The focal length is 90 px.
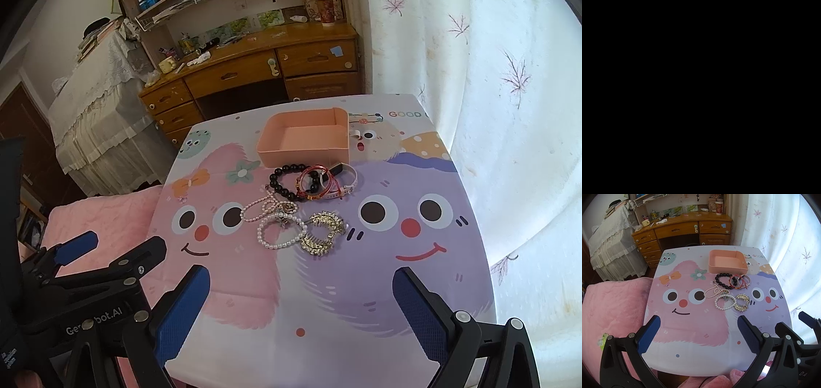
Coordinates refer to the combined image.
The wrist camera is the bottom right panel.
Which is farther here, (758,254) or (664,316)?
(758,254)

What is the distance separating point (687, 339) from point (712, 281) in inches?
10.32

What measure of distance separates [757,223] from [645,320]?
859 millimetres

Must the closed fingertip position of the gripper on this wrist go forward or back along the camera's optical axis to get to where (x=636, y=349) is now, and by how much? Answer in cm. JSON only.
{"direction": "back", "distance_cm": 8.3}

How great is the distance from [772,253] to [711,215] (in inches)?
31.89

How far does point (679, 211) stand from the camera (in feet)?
3.32

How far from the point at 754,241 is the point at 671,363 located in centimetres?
87.2

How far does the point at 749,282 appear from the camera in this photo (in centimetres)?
37.5

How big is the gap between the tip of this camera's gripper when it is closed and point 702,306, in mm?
216

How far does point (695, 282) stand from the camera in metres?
0.40

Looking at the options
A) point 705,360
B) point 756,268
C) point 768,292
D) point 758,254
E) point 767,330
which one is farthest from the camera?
point 758,254

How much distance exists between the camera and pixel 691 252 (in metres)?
0.52

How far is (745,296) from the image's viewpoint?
1.102ft

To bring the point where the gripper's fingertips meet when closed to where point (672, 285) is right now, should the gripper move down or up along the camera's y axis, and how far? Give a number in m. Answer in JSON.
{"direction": "up", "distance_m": 0.045}

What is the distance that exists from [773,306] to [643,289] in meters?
0.80

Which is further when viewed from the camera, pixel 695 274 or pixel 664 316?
pixel 695 274

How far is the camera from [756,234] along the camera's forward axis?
1.618 feet

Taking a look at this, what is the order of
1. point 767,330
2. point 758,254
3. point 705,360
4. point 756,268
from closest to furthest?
point 705,360 < point 767,330 < point 756,268 < point 758,254

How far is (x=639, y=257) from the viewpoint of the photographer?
3.660ft

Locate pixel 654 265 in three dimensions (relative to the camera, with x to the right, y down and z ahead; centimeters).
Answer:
(-69.7, -34.1, 127.6)

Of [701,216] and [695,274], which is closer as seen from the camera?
[695,274]

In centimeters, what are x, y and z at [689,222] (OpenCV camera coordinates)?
(-9.5, -65.7, 75.5)

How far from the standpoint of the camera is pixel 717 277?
0.39 m

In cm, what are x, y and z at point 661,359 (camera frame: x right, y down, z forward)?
(-13.8, 26.5, 23.8)

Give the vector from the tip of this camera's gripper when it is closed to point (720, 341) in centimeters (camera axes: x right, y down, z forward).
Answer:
(7.2, 14.8, 13.9)

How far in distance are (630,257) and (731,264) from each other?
1274mm

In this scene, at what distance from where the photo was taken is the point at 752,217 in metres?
0.40
